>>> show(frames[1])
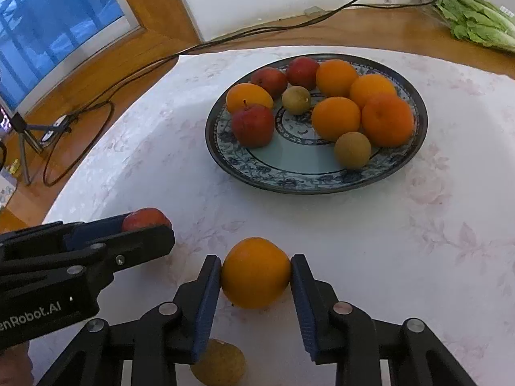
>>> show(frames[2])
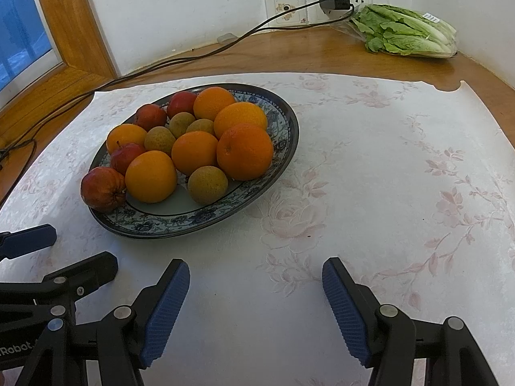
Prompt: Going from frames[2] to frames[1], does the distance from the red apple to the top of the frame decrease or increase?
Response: decrease

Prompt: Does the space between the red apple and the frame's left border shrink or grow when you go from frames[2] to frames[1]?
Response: grow

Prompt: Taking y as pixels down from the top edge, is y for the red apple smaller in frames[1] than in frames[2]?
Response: yes

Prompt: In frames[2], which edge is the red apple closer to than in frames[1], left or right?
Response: left

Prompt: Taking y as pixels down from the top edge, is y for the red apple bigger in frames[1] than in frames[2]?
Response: no

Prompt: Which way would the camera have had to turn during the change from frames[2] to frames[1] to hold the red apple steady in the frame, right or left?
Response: right

